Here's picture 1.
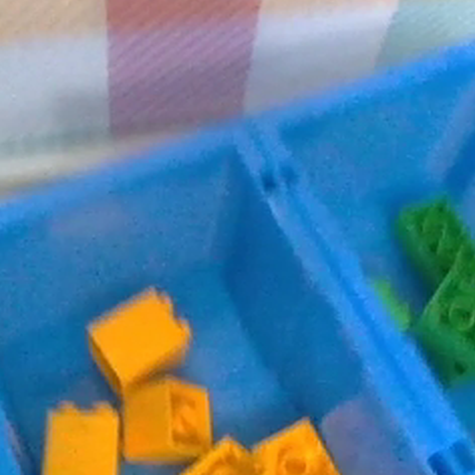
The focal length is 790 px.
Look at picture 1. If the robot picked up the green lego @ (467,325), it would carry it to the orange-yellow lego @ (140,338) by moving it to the left in the frame.
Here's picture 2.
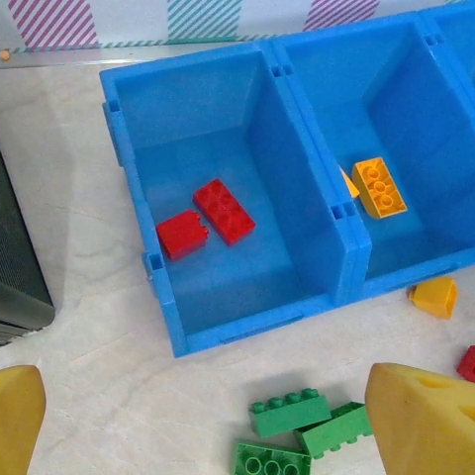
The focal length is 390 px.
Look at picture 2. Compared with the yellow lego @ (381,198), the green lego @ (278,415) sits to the left in the photo.
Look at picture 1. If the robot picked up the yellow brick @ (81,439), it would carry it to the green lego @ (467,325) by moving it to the right in the frame.
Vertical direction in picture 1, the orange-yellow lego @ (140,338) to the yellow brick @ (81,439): down.
